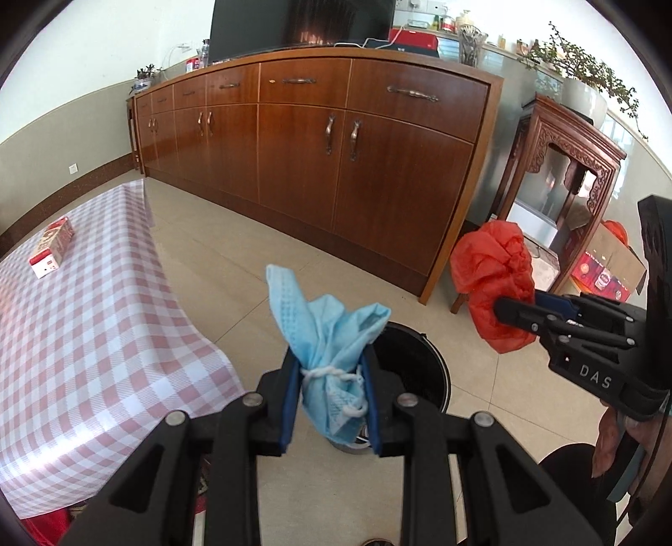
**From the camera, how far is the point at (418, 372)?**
19.3 in

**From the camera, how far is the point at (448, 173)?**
23.3 in

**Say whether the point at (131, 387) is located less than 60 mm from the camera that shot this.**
no

